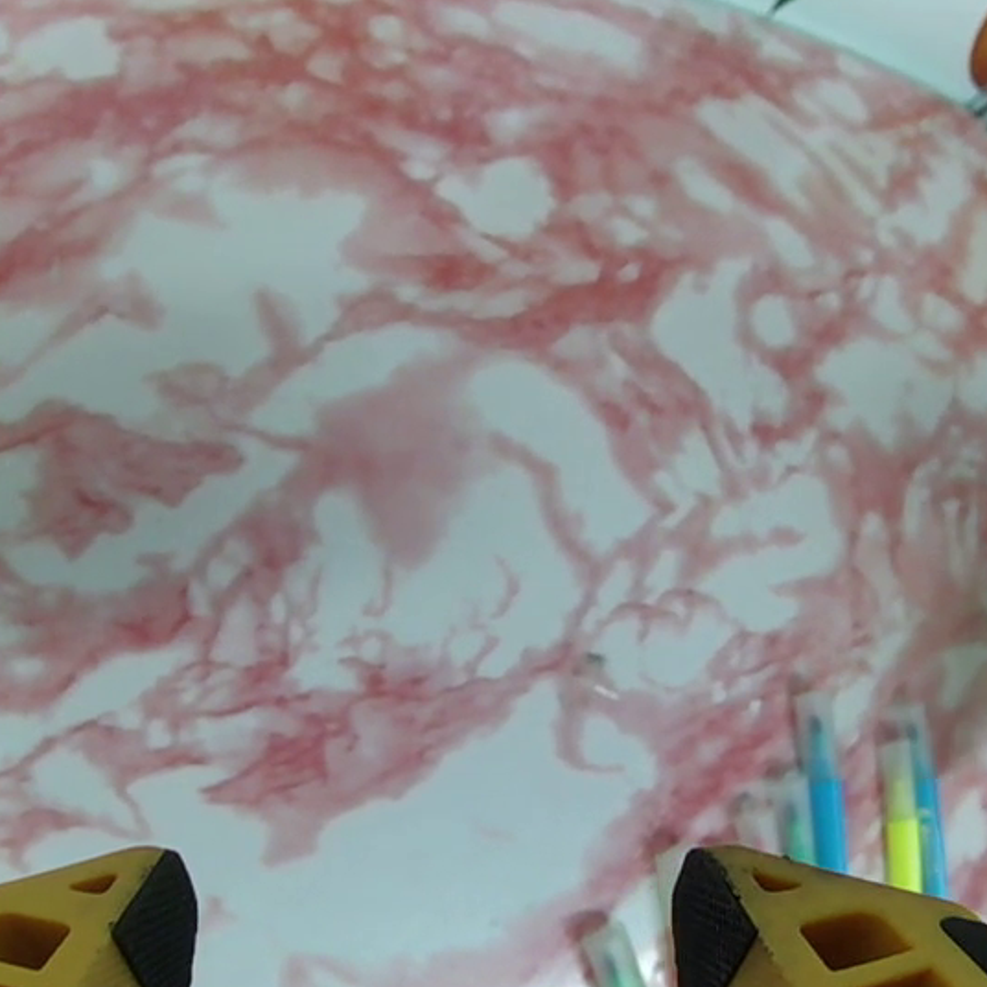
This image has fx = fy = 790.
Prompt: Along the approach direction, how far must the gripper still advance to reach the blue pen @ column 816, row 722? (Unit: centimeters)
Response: 14.2 cm

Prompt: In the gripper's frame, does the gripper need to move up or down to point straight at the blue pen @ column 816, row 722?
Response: Down

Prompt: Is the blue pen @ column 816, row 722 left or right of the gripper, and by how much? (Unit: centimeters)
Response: Right by 14.7 cm

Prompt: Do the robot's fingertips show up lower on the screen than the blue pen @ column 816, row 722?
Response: Yes

